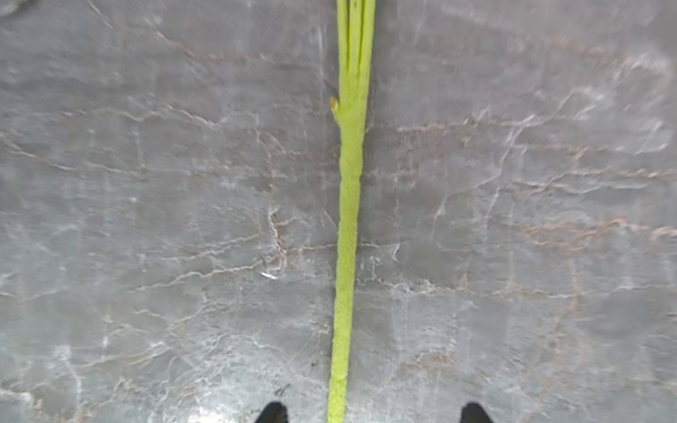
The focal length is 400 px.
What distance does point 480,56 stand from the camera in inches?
5.79

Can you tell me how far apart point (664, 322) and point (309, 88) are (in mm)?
160

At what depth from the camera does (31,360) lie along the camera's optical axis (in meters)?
0.15

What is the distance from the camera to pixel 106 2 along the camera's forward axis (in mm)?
148

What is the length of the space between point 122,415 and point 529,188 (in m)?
0.17

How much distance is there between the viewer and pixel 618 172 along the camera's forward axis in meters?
0.15

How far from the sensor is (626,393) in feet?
0.49

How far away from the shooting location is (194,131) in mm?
149

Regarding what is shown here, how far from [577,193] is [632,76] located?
0.05 m

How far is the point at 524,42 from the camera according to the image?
0.482ft

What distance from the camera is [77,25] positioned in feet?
0.49

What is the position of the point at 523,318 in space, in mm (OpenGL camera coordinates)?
(70, -37, -149)

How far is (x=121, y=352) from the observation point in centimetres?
15.1

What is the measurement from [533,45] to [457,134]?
0.04 metres

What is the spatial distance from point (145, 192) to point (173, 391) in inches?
2.65

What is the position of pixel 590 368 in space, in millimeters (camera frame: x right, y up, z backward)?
(97, -56, -149)

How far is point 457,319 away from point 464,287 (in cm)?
1.1

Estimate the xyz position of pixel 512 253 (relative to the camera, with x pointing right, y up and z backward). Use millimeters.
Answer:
(66, -15, -148)
